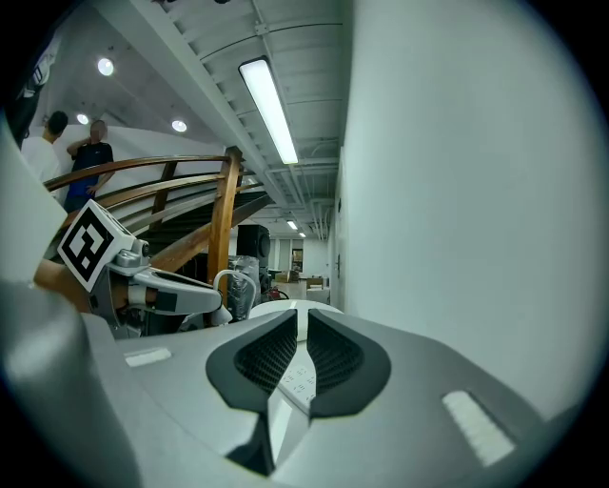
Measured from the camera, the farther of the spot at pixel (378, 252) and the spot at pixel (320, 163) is the spot at pixel (320, 163).
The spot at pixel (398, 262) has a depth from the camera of 339 mm.
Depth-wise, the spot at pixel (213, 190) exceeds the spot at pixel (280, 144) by 1398 mm.
